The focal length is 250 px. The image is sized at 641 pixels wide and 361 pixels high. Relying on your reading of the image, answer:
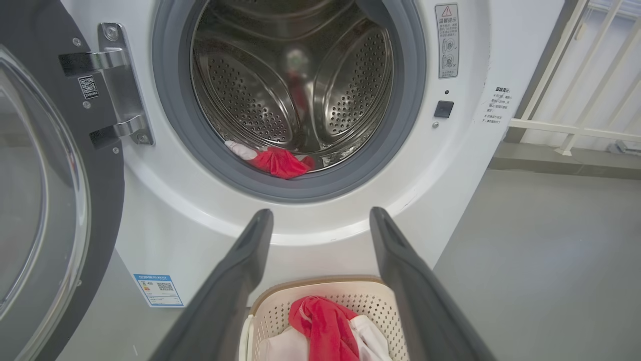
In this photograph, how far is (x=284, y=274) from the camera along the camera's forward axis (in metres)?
0.47

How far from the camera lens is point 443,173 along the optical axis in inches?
14.49

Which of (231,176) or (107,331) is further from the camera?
(107,331)

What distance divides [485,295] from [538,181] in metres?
0.97

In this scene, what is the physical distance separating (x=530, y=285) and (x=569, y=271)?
19.7 cm

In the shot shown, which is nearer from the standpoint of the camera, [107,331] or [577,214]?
[107,331]

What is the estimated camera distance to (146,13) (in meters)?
0.25

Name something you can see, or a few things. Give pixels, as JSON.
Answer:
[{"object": "door", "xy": [44, 200]}]

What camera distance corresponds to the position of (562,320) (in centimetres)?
60.0

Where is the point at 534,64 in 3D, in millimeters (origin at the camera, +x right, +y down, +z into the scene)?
(262, -160, 288)

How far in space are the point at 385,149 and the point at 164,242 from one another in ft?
1.28

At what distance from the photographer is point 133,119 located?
0.967 feet

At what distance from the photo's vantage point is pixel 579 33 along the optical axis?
108.2cm

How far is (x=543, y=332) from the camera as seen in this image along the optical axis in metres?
0.57

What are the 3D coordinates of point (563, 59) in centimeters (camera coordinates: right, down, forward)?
(120.8, -67.4, 114.9)

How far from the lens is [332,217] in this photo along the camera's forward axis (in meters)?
0.42

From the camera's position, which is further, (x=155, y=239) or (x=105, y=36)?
(x=155, y=239)

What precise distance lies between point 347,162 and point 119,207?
32.0cm
